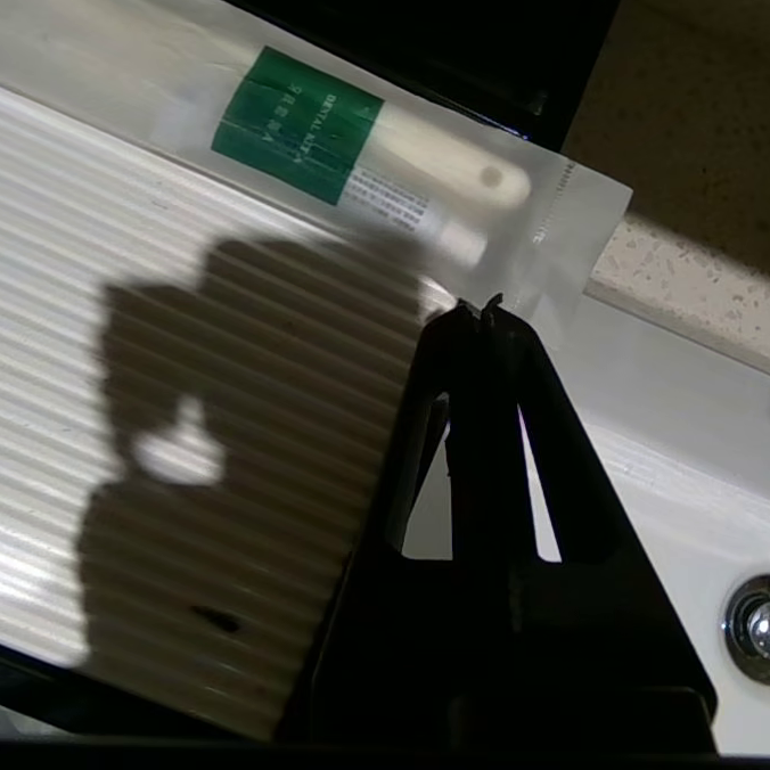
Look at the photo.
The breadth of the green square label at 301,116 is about 3.0 centimetres.
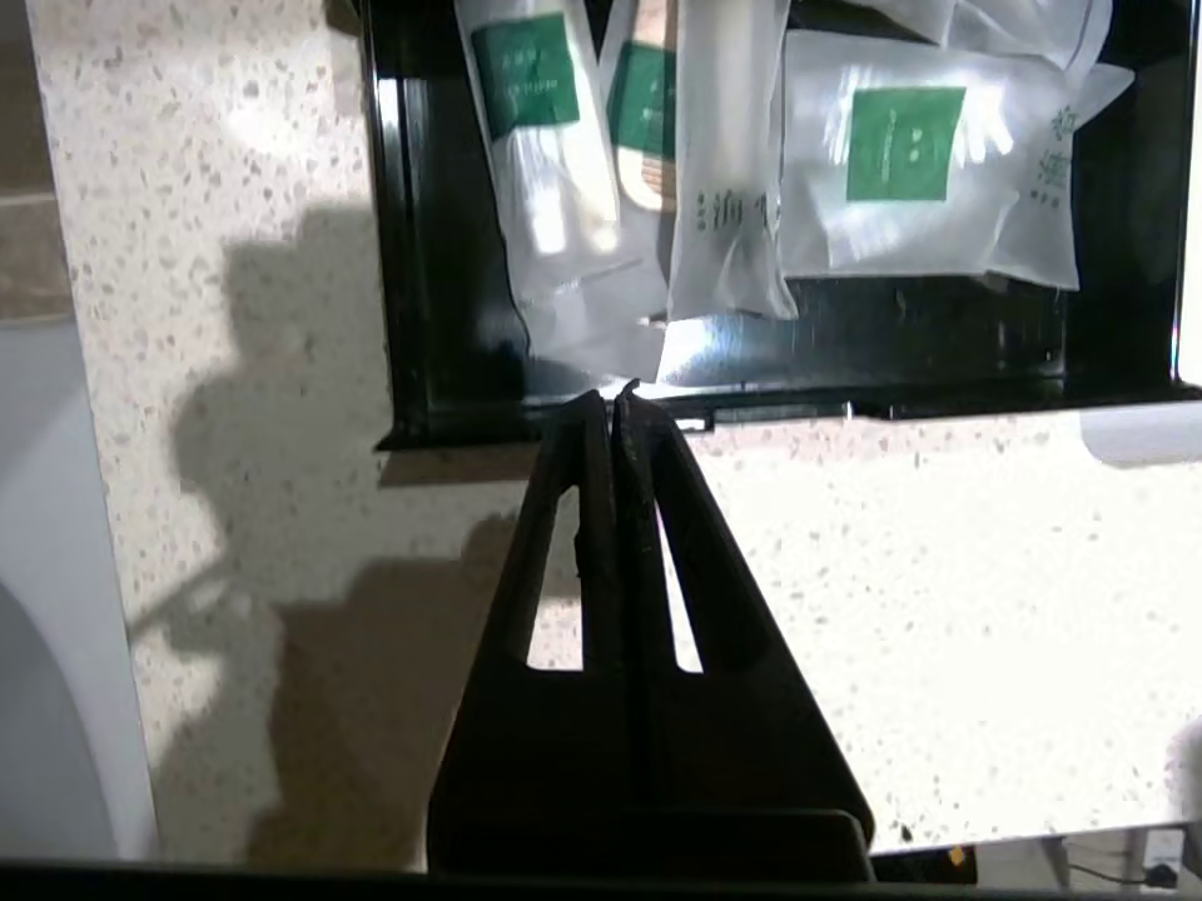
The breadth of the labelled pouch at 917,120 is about 6.7 centimetres.
